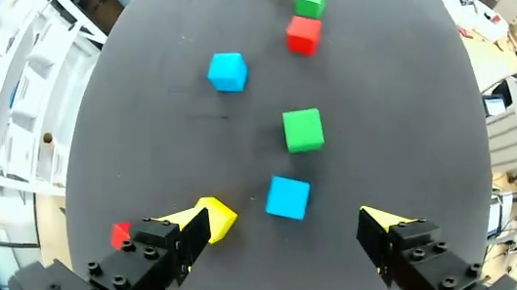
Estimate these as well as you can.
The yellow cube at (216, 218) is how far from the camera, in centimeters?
approx. 15.9 centimeters
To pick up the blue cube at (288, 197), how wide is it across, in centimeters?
approx. 3.2 centimeters
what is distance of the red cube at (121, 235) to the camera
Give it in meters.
approx. 0.153 meters
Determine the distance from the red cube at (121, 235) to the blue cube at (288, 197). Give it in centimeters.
approx. 19.2 centimeters
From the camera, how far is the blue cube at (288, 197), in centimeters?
approx. 15.7 centimeters
